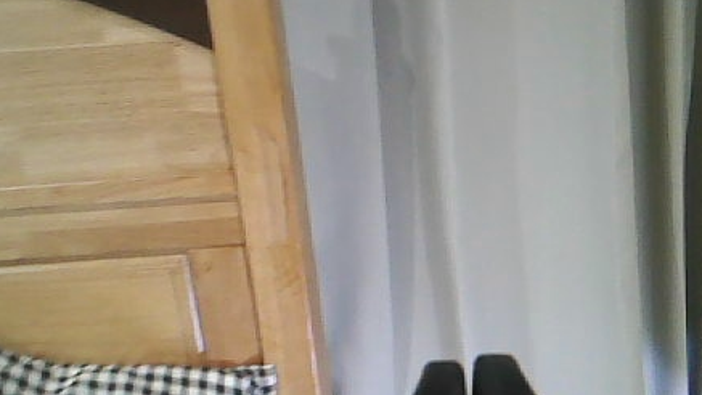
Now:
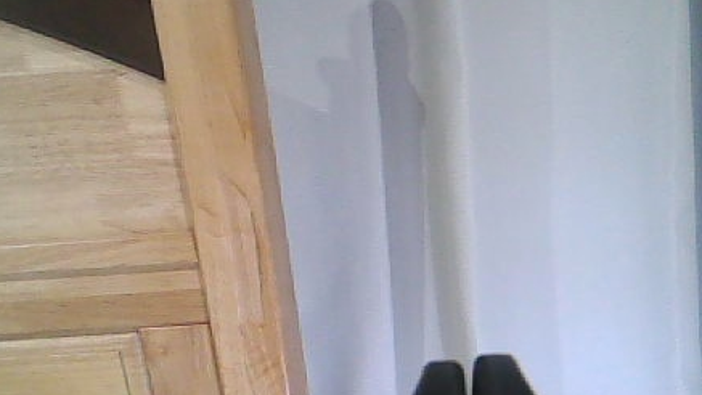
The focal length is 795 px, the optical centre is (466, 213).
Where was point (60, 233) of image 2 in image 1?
[126, 172]
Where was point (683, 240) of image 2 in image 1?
[623, 183]
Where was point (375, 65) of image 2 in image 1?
[374, 41]
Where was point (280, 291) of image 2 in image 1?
[301, 219]
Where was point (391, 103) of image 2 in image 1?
[387, 73]
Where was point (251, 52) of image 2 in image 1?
[279, 28]
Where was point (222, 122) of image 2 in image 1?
[258, 83]
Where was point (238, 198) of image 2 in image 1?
[269, 143]
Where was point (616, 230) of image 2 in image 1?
[569, 176]
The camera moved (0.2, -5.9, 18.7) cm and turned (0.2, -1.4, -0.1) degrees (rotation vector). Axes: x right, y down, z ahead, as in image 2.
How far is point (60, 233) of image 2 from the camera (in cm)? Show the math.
Match in image 1: (126, 172)
Lens distortion: small
With the camera's turn undone = (126, 172) rotated by (-0.2, 1.4, 0.1) degrees = (149, 175)
Disparity in x = 149 - 60 = 89 px
Pixels from centre = 149 - 466 = -317 px
Depth = (focal length * move right - pixels from centre * move ahead) / disparity = (795 * 0.2 - (-317) * 18.7) / 89 = (159 - (-5927.9)) / 89 = 6086.9 / 89 = 68.4 cm
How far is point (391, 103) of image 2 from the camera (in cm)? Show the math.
Match in image 1: (387, 73)
Lens distortion: small
With the camera's turn undone = (387, 73) rotated by (-0.2, 1.4, 0.1) degrees = (407, 76)
Disparity in y = 76 - 103 = -27 px
Pixels from centre = 76 - 213 = -137 px
Depth = (focal length * move down - pixels from centre * move ahead) / disparity = (795 * (-5.9) - (-137) * 18.7) / (-27) = (-4690.5 - (-2561.9)) / (-27) = -2128.6 / (-27) = 78.8 cm
